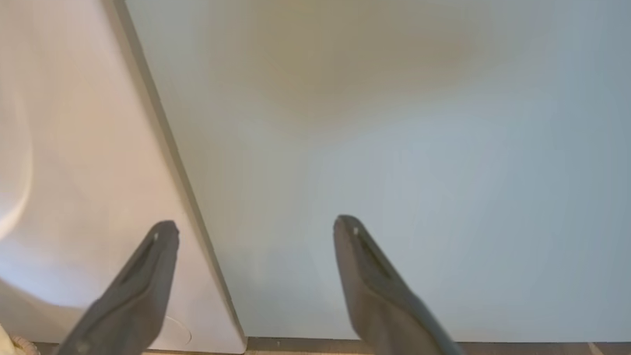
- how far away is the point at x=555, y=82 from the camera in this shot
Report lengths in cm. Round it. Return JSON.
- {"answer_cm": 21}
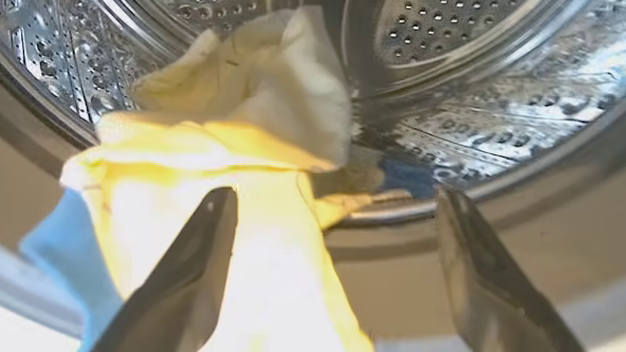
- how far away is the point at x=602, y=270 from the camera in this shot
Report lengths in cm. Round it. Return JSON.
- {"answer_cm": 16}
